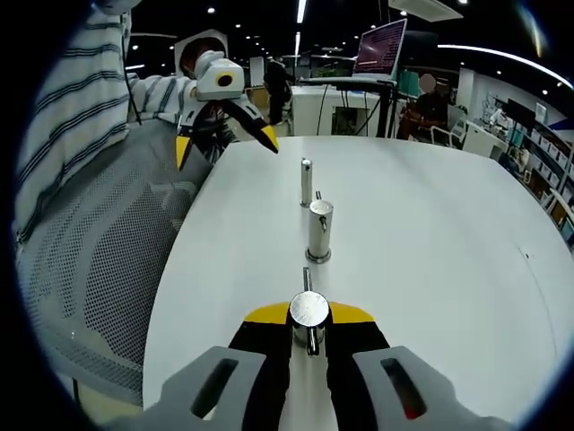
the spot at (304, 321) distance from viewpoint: 9 cm
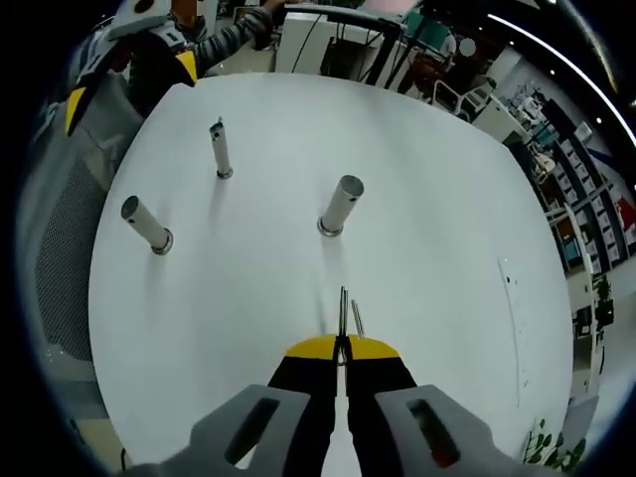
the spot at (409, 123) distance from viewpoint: 35 cm
